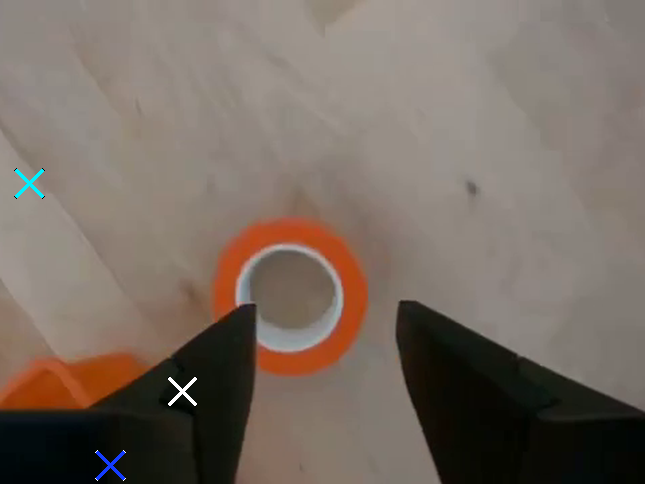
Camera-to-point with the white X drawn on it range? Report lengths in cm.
6.0 cm.
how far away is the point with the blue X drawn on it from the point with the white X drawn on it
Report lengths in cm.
2.6 cm.
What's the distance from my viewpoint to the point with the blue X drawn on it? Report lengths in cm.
3.5 cm.
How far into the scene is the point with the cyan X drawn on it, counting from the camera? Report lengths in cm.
19.7 cm.
